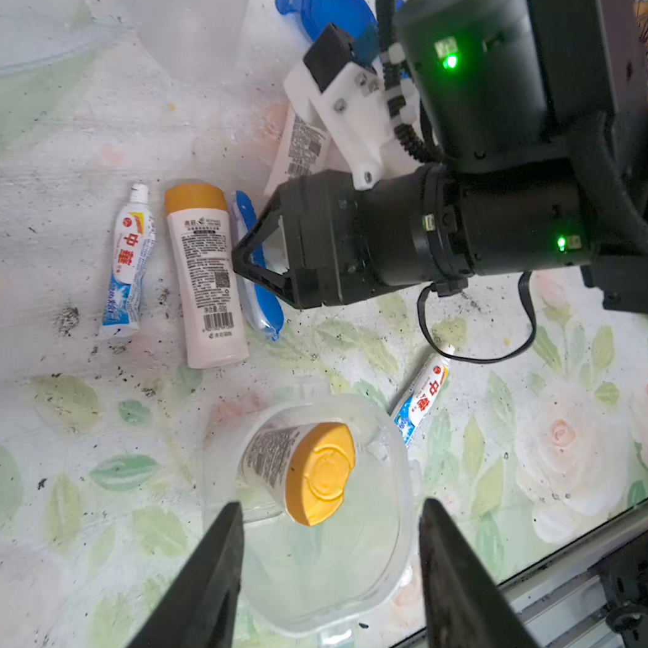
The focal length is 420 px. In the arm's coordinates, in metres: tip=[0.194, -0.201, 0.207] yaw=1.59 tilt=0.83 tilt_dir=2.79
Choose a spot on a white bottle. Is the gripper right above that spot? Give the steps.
White bottle: at (309, 473)
Going straight down, the gripper lands at: (226, 460)
Gap right in the picture ≈ 0.020 m
Gap up in the picture ≈ 0.003 m
Picture right, in the arm's axes = (cos(yaw), sin(yaw)) = (cos(1.59), sin(1.59)) = (-0.019, 1.000)
Picture up, in the arm's axes = (-sin(yaw), cos(yaw)) = (-1.000, -0.019)
Move = gap right * picture right + gap up * picture up = 0.020 * (-0.019, 1.000) + 0.003 * (-1.000, -0.019) = (-0.003, 0.020) m
Target = tip + move = (0.194, -0.201) + (-0.003, 0.020) = (0.191, -0.181) m
Distance to move = sqrt((-0.003)^2 + 0.020^2) = 0.02022 m
Lined up (within 0.02 m)? 0.02022 >= 0.02, so no
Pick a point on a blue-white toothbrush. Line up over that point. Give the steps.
Blue-white toothbrush: at (266, 313)
Going straight down, the gripper lands at: (226, 460)
Gap right in the picture ≈ 0.020 m
Gap up in the picture ≈ 0.092 m
Picture right, in the arm's axes = (cos(yaw), sin(yaw)) = (cos(1.59), sin(1.59)) = (-0.019, 1.000)
Picture up, in the arm's axes = (-sin(yaw), cos(yaw)) = (-1.000, -0.019)
Move = gap right * picture right + gap up * picture up = 0.020 * (-0.019, 1.000) + 0.092 * (-1.000, -0.019) = (-0.092, 0.018) m
Target = tip + move = (0.194, -0.201) + (-0.092, 0.018) = (0.102, -0.183) m
Distance to move = sqrt((-0.092)^2 + 0.018^2) = 0.094 m
Lined up before the move (within 0.02 m)? 0.094 >= 0.02, so no
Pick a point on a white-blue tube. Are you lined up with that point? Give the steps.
White-blue tube: at (423, 398)
Going straight down, the gripper lands at: (226, 460)
Gap right in the picture ≈ 0.146 m
Gap up in the picture ≈ 0.039 m
Picture right, in the arm's axes = (cos(yaw), sin(yaw)) = (cos(1.59), sin(1.59)) = (-0.019, 1.000)
Picture up, in the arm's axes = (-sin(yaw), cos(yaw)) = (-1.000, -0.019)
Move = gap right * picture right + gap up * picture up = 0.146 * (-0.019, 1.000) + 0.039 * (-1.000, -0.019) = (-0.042, 0.145) m
Target = tip + move = (0.194, -0.201) + (-0.042, 0.145) = (0.152, -0.056) m
Distance to move = sqrt((-0.042)^2 + 0.145^2) = 0.151 m
Lined up (within 0.02 m)? 0.151 >= 0.02, so no
